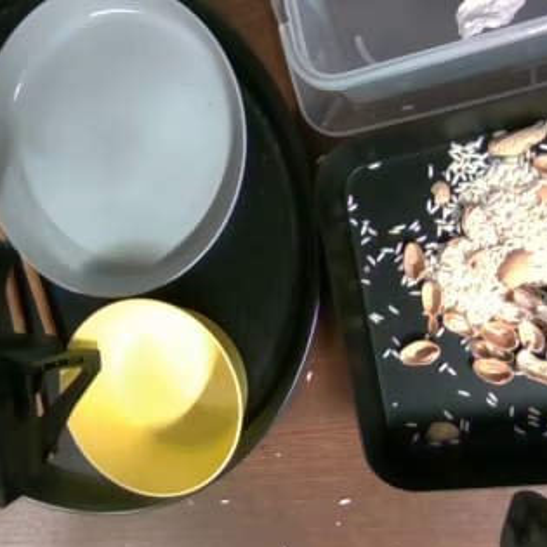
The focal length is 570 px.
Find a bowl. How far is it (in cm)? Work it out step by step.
Position in the image: (157, 417)
Edges: (155, 495), (159, 303)
Size in pixels = sqrt((159 - 155)^2 + (495 - 303)^2) = 192 px
Physical size: about 11.7 cm
Depth = focal length * physical size / size in pixels = 570 * 11.7 / 192 = 34.7 cm
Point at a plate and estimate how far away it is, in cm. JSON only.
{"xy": [115, 144], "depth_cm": 36.3}
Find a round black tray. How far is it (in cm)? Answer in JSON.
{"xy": [249, 285], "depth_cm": 34.9}
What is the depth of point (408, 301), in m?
0.319
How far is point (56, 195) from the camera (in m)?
0.383
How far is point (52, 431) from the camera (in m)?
0.311
